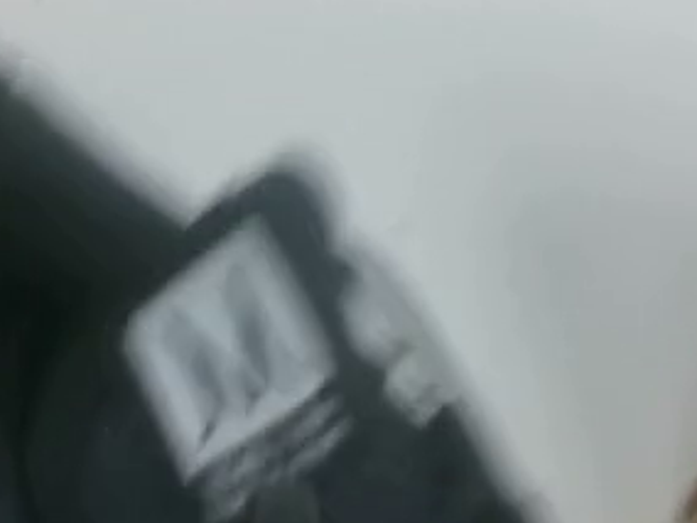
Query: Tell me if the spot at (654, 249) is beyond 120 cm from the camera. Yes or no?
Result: no
